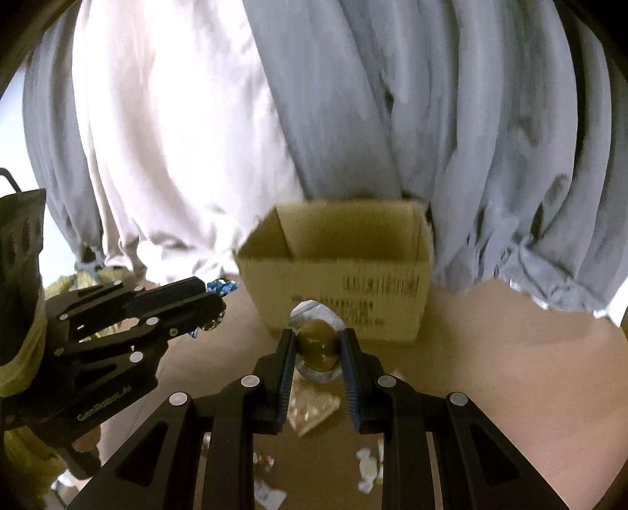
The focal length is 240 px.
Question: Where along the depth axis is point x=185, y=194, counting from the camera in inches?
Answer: 16.6 inches

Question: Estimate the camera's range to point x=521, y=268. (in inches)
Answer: 13.4 inches

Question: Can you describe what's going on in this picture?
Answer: A black gripper is reaching over a brown surface, with a round amber-brown item in a clear wrapper between its jaws. Other small wrapped items are scattered nearby, and a cardboard box stands behind them. Grey and whitish fabric hangs across the background, and another black gripper is visible on the left.

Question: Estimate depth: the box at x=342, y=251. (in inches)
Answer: 16.4 inches

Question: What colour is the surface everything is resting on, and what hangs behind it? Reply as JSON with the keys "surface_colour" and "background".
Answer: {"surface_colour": "brown", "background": "grey and whitish fabric"}

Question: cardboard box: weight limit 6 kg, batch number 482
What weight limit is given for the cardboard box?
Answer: The weight limit given for the cardboard box is 6 kg.

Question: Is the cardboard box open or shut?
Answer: The cardboard box is open at the top.

